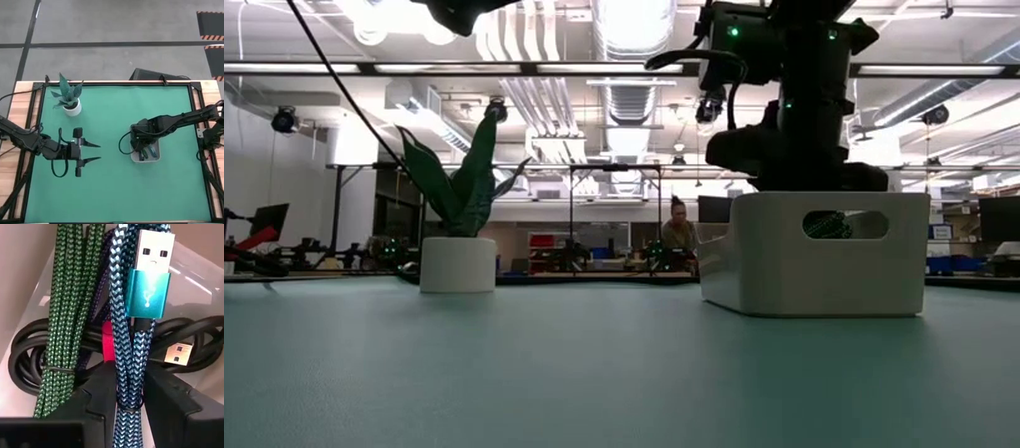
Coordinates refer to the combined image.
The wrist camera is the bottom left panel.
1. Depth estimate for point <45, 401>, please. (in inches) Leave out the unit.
4.2
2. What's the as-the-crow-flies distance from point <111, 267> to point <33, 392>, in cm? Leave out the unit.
8.3
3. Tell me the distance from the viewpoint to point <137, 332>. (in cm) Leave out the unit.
8.9
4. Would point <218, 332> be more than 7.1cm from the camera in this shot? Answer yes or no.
Yes
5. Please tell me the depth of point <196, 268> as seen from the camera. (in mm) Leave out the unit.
130
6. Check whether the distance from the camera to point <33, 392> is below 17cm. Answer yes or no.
Yes
